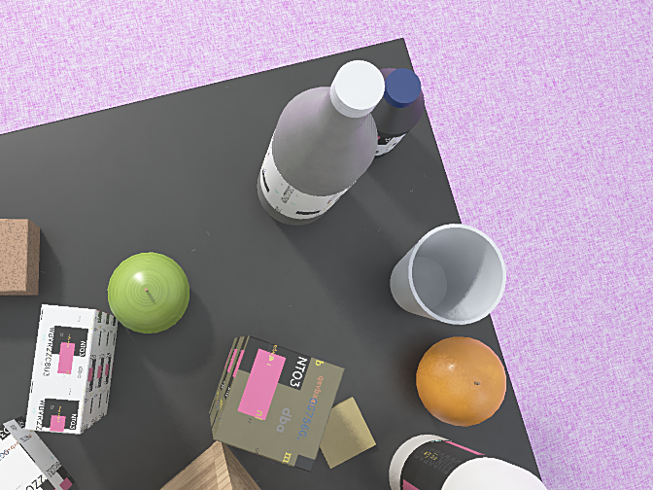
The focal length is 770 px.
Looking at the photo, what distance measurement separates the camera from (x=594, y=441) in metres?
1.565

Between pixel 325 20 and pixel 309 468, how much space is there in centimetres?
123.5

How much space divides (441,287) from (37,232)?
1.270ft

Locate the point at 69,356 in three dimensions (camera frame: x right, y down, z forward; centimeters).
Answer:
(-18.4, 8.0, 54.1)

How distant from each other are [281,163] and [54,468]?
335 millimetres

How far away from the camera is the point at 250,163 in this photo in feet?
2.444

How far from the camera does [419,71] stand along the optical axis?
63.16 inches

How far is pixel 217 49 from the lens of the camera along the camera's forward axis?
1.539m

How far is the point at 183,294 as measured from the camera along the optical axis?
2.187ft

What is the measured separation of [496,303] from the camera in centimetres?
65.0

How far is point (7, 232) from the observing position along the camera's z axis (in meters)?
0.649

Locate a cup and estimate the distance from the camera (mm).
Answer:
(450, 275), 749 mm

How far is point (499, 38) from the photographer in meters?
1.644

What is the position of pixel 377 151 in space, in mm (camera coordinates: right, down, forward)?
(48, -89, 733)

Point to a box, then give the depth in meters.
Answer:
[274,402], 0.514 meters

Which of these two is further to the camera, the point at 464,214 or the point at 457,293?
the point at 464,214

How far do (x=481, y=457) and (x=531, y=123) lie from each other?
3.802 feet

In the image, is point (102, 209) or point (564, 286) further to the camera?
point (564, 286)
